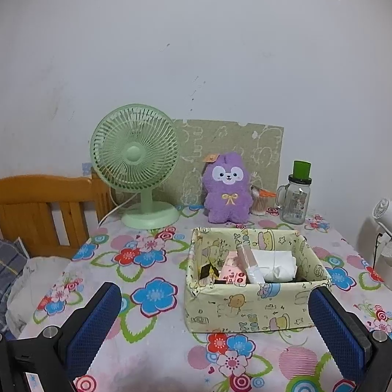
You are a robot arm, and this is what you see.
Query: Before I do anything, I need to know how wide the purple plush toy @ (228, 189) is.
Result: approximately 12.9cm
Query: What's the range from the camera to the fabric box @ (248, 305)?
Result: approximately 26.7cm
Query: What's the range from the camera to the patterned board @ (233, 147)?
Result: approximately 69.6cm
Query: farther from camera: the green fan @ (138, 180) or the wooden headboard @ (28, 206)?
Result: the wooden headboard
